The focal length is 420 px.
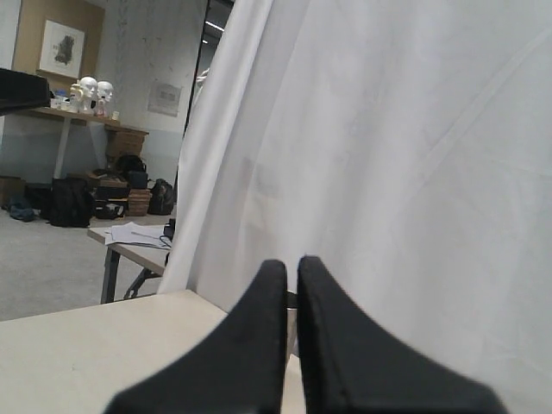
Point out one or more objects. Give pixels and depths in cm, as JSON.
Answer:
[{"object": "desk", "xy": [152, 254], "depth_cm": 128.8}]

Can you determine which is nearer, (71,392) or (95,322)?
(71,392)

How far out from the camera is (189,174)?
1.016 m

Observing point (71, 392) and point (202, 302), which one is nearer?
point (71, 392)

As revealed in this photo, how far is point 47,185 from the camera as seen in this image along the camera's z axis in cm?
393.7

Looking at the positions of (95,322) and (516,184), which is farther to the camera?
(95,322)

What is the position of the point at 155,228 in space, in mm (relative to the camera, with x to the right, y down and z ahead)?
(-426, 135, 1516)

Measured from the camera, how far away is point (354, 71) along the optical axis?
2.645 ft

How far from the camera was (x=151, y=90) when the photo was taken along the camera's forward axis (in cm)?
454.5

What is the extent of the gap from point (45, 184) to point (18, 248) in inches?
50.44

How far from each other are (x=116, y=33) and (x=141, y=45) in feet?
0.870

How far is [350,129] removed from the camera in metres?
0.804

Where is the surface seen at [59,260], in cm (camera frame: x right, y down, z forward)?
(-139.0, 45.4, 275.7)

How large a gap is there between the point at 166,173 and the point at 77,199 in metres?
1.332

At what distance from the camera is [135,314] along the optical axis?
85.3 cm

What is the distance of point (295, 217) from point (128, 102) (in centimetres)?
397.6

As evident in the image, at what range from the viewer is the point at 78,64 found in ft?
13.017

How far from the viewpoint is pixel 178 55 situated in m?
4.684
